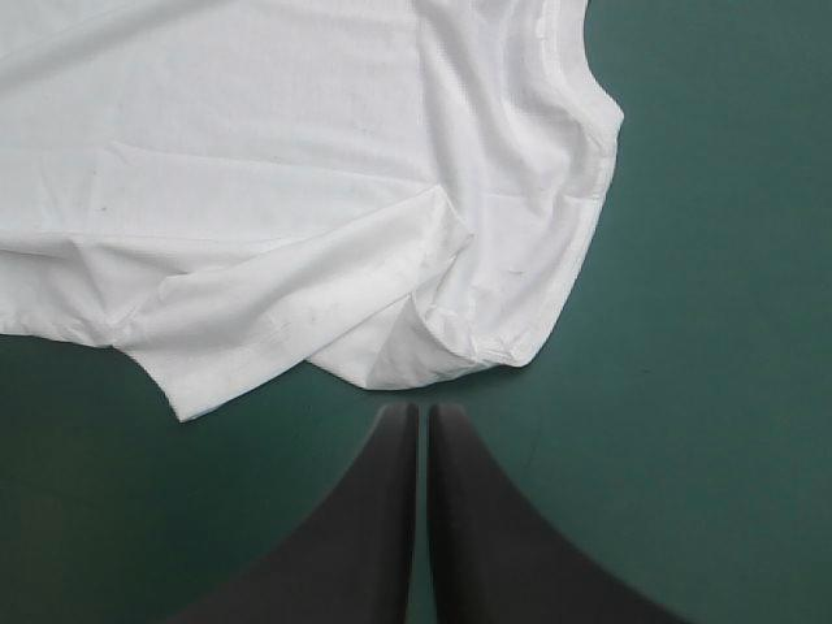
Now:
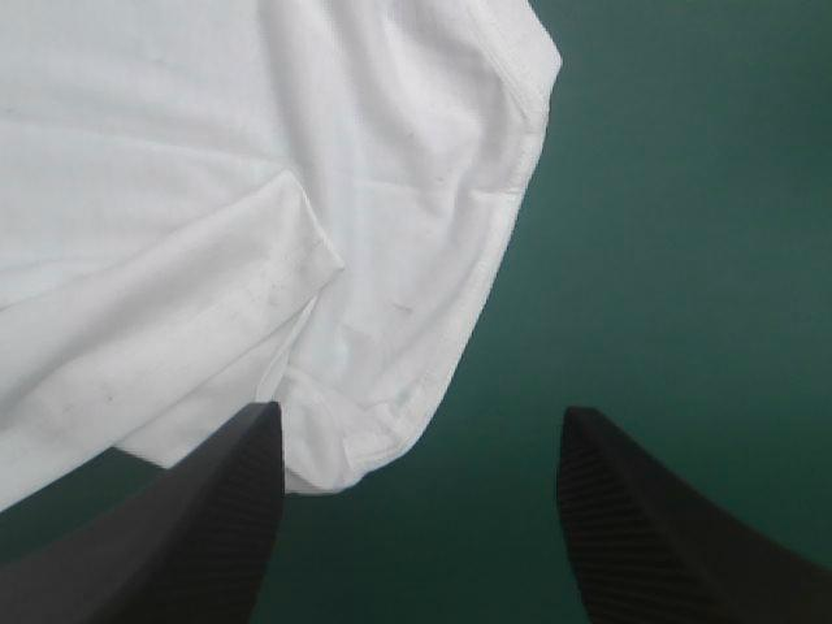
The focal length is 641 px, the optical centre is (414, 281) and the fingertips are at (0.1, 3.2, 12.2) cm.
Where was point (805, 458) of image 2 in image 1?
out of view
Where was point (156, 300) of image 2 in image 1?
[348, 258]
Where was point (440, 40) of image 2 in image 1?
[539, 107]
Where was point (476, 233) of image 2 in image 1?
[568, 224]
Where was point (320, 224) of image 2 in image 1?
[458, 214]
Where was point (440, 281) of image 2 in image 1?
[543, 256]
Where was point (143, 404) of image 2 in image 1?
[335, 324]
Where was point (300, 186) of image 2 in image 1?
[446, 195]
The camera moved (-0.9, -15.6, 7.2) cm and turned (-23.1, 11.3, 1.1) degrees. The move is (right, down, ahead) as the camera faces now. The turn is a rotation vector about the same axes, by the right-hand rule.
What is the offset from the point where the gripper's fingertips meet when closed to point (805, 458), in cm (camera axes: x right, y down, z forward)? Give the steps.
Same point in image 1: out of view, so can't triangulate
Estimated depth ≈ 28.0 cm
Right of the camera ≈ 16.9 cm
Down from the camera ≈ 7.6 cm
From the fingertips = (right, down, depth) - fingertips = (16.9, 7.6, 28.0) - (0.1, 3.2, 12.2) = (16.8, 4.4, 15.8) cm
If I closed now, would that point be between the fingertips? no
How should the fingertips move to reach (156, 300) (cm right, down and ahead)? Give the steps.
Same point in image 1: (348, 258)
Lens distortion: small
Without the rotation = (348, 258) rotated by (23.1, -11.3, -1.1) degrees = (196, -26)
Disparity in y = -26 - 300 = -326 px
Pixels from centre = -26 - 281 = -307 px
Depth = (focal length · move down - pixels from centre · move ahead) / disparity = (641 · (-15.6) - (-307) · 7.2) / (-326) = (-9999.6 - (-2210.4)) / (-326) = -7789.2 / (-326) = 23.9 cm
Right of the camera = (x - centre x) · depth / focal length = (156 - 414) · 23.9 / 641 = -9.6 cm
Down from the camera = (y - centre y) · depth / focal length = (300 - 281) · 23.9 / 641 = 0.7 cm
From the fingertips = (right, down, depth) - fingertips = (-9.6, 0.7, 23.9) - (0.1, 3.2, 12.2) = (-9.7, -2.5, 11.7) cm
If I closed now, would that point be between the fingertips? no
